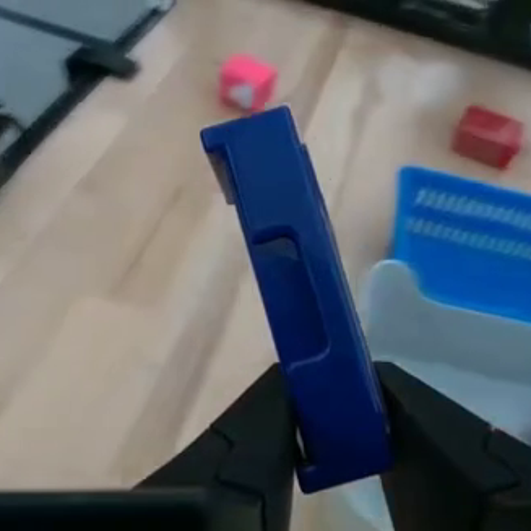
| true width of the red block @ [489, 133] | 0.057 m |
